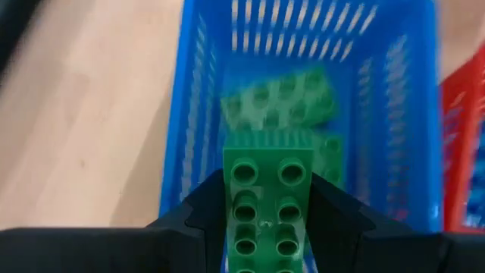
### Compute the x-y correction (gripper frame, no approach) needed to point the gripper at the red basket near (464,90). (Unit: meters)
0.092 m right, 0.038 m up

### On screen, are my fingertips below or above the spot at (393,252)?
Above

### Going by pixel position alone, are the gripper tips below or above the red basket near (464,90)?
Below

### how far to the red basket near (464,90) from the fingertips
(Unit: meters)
0.101 m

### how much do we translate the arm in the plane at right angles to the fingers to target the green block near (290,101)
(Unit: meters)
0.016 m right, 0.027 m up

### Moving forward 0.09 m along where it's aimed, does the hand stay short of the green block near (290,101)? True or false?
False

